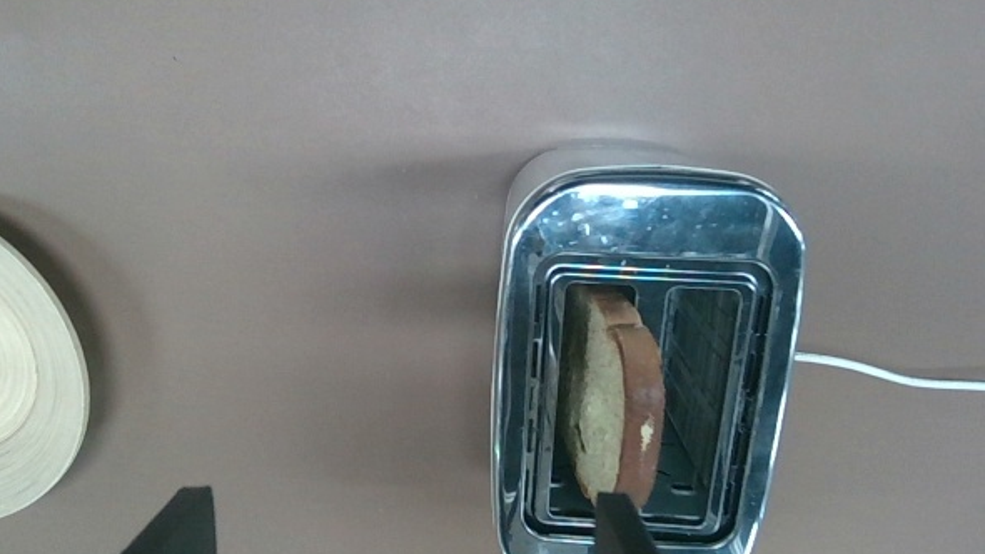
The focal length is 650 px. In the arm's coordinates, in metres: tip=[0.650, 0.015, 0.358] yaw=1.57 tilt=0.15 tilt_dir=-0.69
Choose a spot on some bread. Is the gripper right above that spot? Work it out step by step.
Bread: at (611, 394)
Where the gripper would land: (480, 241)
Error right in the picture ≈ 0.073 m
Error up in the picture ≈ -0.033 m
Picture right, in the arm's axes = (cos(yaw), sin(yaw)) = (cos(1.57), sin(1.57)) = (0.001, 1.000)
Picture up, in the arm's axes = (-sin(yaw), cos(yaw)) = (-1.000, 0.001)
Move = error right · picture right + error up · picture up = 0.073 · (0.001, 1.000) + (-0.033) · (-1.000, 0.001) = (0.033, 0.073) m
Target = tip + move = (0.650, 0.015) + (0.033, 0.073) = (0.683, 0.088) m
Length of the move = √(0.033² + 0.073²) = 0.080 m
Lined up (within 0.02 m)? 0.080 ≥ 0.02, so no
